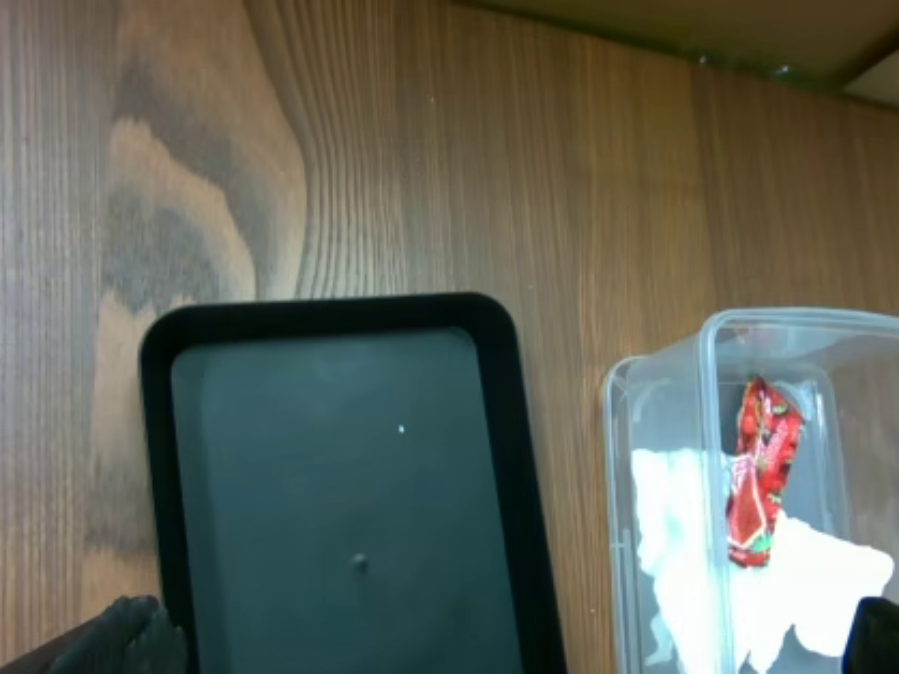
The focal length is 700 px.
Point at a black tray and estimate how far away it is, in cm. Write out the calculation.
Pixel: (352, 537)
Endpoints: (162, 562), (542, 523)
Size in the image = sqrt((542 - 162)^2 + (562 - 523)^2) = 382 px
Physical size: about 19.8 cm
Depth = focal length * physical size / size in the image = 700 * 19.8 / 382 = 36.3 cm
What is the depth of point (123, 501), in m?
0.336
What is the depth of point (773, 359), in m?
0.457
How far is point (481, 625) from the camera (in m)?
0.391
